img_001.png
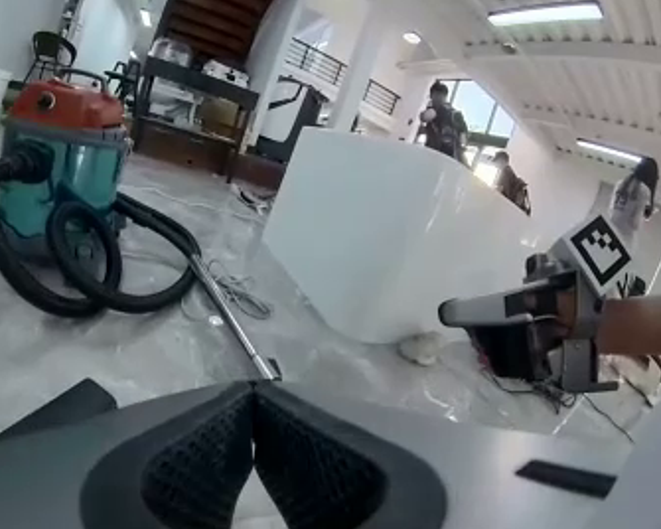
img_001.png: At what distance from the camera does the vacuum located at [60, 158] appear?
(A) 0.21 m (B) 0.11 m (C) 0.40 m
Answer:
(C)
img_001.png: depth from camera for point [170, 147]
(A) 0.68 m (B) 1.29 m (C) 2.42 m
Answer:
(C)
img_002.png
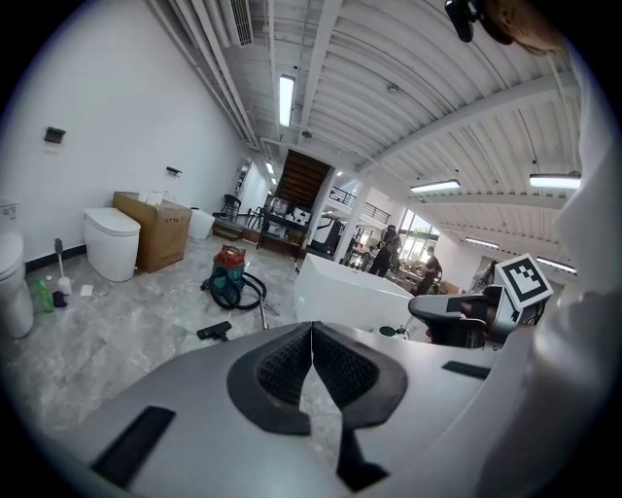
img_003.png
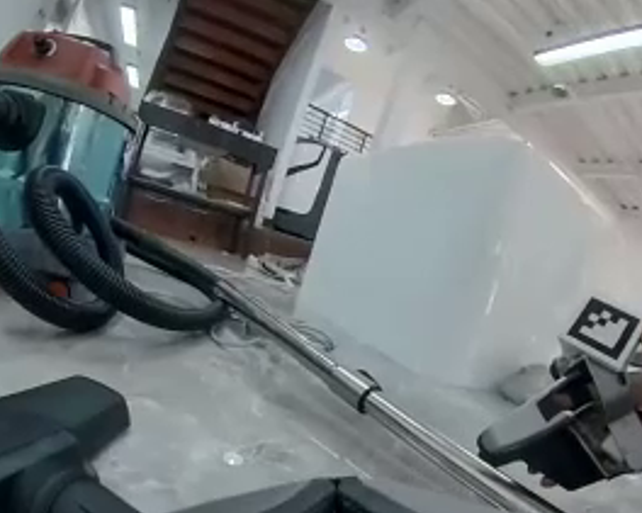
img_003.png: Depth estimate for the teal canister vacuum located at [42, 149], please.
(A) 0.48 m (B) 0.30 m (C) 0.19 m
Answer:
(A)
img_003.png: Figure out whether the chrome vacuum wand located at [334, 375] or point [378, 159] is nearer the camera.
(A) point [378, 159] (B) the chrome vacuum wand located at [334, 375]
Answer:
(B)
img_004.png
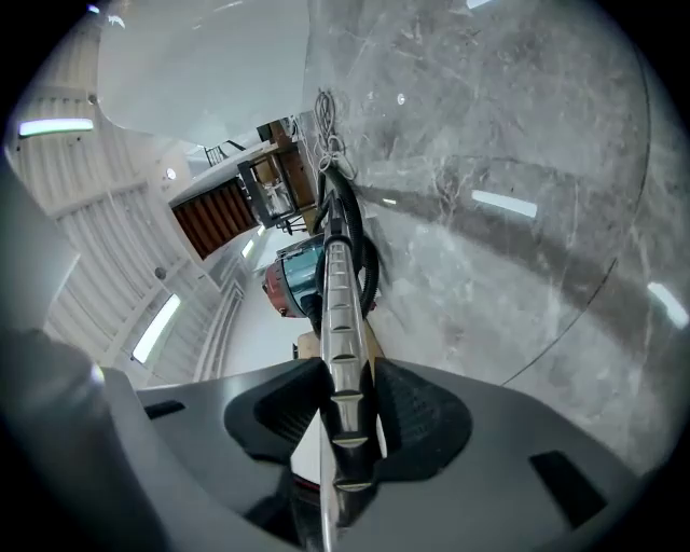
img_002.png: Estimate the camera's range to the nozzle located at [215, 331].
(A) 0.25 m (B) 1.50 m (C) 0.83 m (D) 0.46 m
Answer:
(C)
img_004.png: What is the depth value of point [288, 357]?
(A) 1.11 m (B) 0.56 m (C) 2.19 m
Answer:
(C)
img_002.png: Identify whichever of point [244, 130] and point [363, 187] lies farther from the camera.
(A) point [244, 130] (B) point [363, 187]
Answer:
(B)
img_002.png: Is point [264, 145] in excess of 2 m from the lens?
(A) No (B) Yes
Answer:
(B)
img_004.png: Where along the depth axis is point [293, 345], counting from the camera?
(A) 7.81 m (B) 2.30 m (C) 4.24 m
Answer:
(B)
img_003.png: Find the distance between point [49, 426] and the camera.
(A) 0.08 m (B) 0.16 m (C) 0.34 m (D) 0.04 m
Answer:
(B)
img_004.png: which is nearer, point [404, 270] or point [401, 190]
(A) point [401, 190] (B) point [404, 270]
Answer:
(A)
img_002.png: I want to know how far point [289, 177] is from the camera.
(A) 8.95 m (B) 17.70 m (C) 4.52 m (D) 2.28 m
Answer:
(C)
